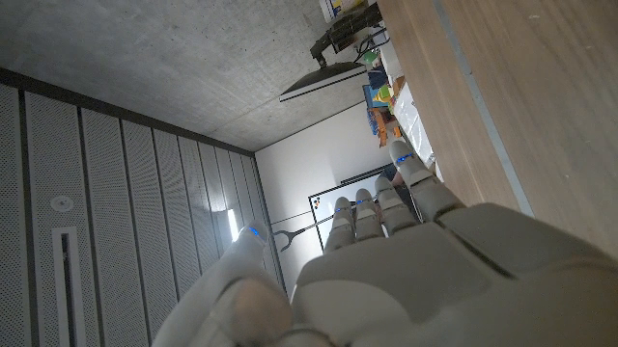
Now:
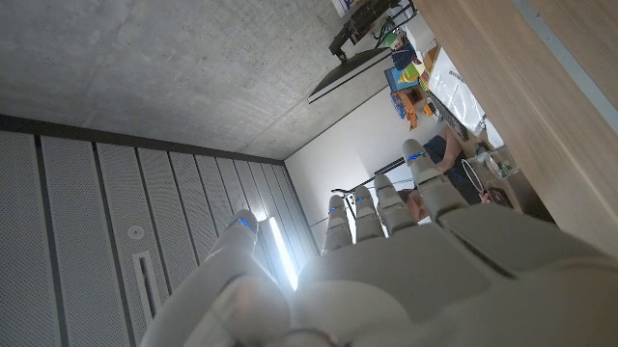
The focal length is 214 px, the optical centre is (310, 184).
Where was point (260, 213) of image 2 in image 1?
[218, 203]
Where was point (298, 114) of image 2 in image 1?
[275, 108]
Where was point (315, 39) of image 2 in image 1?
[299, 37]
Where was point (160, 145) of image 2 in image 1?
[111, 110]
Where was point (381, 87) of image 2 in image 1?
[359, 100]
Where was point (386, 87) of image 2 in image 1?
[363, 101]
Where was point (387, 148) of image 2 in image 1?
[357, 160]
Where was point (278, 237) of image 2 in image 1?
[234, 230]
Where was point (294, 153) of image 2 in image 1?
[266, 147]
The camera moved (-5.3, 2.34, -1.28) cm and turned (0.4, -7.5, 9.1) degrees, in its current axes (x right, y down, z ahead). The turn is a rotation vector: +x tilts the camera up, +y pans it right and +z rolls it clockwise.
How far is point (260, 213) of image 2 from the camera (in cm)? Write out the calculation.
Match in image 1: (218, 203)
Lens distortion: small
With the camera's turn undone = (218, 203) rotated by (-0.4, 7.5, -9.1) degrees = (253, 215)
Shift in x = 253 - 260 = -7 px, too small to triangulate
Estimated depth ≈ 203.5 cm
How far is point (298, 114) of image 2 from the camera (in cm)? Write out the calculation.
Match in image 1: (275, 108)
Lens distortion: small
With the camera's turn undone = (275, 108) rotated by (-0.4, 7.5, -9.1) degrees = (292, 115)
Shift in x = 292 - 298 = -6 px, too small to triangulate
Estimated depth ≈ 202.1 cm
